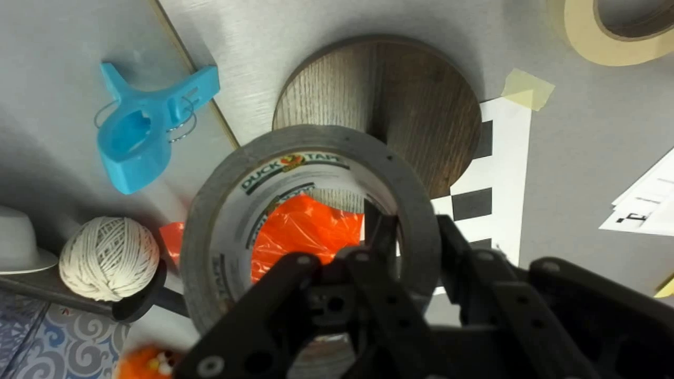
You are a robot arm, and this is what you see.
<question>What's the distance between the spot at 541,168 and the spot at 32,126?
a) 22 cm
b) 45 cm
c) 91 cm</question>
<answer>b)</answer>
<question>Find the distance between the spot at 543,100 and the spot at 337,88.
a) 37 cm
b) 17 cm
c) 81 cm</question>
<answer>b)</answer>
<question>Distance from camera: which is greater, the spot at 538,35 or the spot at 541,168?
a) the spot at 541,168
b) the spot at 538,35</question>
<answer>a)</answer>
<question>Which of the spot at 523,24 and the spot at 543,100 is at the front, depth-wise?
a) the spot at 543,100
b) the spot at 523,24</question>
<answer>b)</answer>
